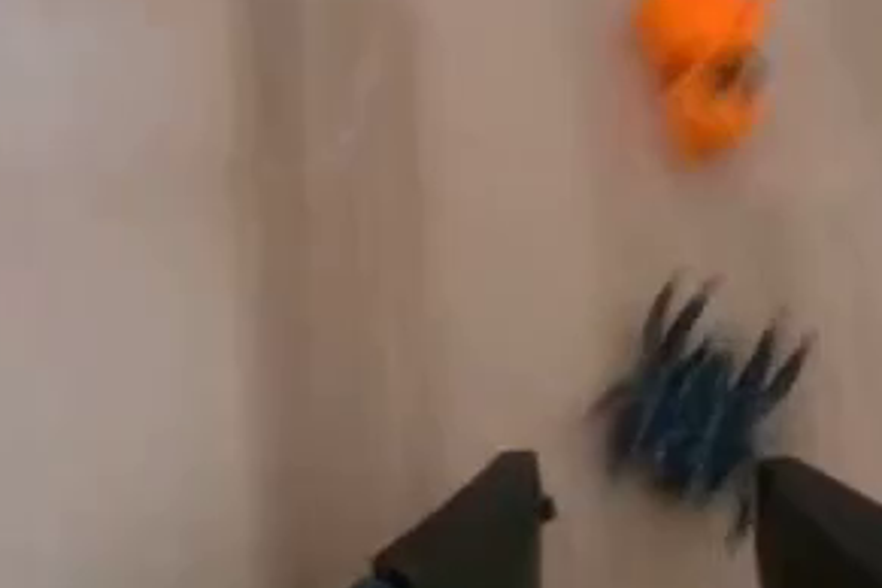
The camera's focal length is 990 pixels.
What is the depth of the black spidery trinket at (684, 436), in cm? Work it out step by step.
Actual size: about 2.2 cm
Edges: (657, 493), (731, 341)
Apparent size = sqrt((731 - 657)^2 + (493 - 341)^2) = 169 px
Depth = focal length * actual size / apparent size = 990 * 2.2 / 169 = 12.9 cm
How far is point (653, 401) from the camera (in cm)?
12.2
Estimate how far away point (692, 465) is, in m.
0.122
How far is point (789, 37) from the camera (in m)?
0.146
